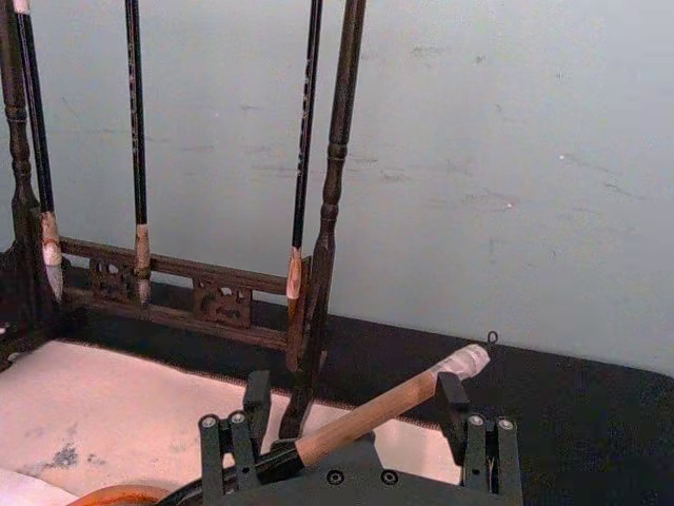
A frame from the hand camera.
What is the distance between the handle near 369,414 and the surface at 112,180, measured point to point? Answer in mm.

432 mm

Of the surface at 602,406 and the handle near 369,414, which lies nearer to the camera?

the handle near 369,414

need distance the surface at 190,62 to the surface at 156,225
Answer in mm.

192 mm

